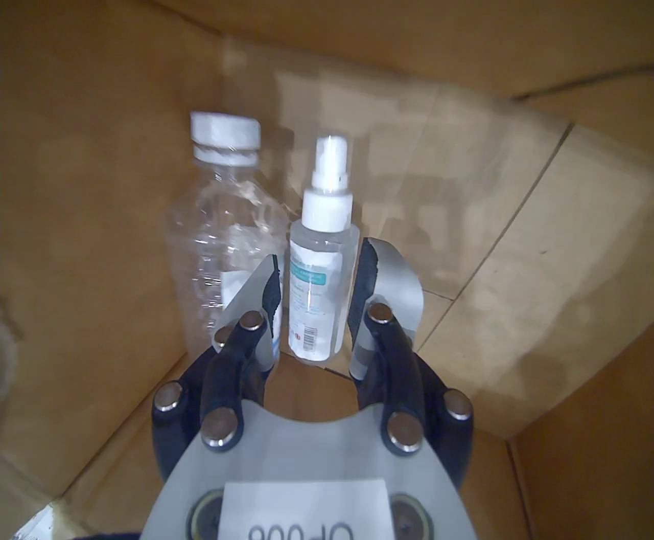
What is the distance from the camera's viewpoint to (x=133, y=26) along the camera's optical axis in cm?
8.1

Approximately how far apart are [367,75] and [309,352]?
14.9 centimetres

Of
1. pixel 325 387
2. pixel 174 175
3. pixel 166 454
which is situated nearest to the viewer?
pixel 166 454

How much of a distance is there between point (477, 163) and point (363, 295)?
9.1 cm

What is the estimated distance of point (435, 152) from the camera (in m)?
0.120

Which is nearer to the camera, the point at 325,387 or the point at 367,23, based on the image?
the point at 367,23

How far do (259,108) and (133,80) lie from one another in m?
0.061

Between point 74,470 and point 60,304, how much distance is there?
105 mm

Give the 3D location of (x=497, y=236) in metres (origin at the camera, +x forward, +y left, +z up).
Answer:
(0.129, -0.101, 0.015)

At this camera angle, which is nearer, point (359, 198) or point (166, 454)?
point (166, 454)

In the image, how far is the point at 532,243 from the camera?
125 millimetres

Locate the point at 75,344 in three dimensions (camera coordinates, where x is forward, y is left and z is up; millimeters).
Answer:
(107, 109, -37)

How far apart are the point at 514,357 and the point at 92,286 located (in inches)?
9.85

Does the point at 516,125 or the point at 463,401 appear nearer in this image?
the point at 463,401

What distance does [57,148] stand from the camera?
7.6 centimetres

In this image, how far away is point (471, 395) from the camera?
186 mm

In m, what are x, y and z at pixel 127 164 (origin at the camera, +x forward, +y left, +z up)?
(0.103, 0.080, 0.042)

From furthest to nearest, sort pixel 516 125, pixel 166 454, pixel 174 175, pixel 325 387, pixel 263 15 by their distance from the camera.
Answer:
pixel 325 387 → pixel 174 175 → pixel 516 125 → pixel 263 15 → pixel 166 454

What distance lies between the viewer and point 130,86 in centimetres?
9.0

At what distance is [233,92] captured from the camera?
0.135m

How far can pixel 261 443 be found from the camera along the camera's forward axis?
56 millimetres

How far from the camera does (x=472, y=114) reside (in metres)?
0.108

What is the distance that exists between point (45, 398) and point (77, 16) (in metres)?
0.148
